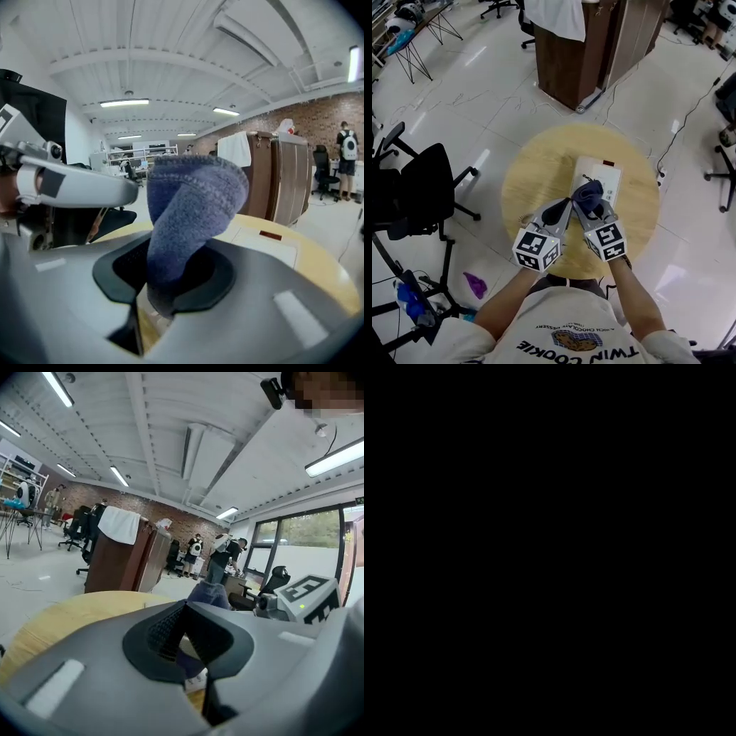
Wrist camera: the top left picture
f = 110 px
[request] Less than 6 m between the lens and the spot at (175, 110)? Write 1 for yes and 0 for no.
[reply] 1
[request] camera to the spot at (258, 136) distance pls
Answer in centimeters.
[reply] 58.5 cm
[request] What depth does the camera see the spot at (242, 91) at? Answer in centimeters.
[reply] 238.4 cm
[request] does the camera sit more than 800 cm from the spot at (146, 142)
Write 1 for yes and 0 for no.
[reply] 0
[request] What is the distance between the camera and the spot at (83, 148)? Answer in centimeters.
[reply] 211.3 cm
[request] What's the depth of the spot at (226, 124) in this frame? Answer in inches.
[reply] 178.1 in
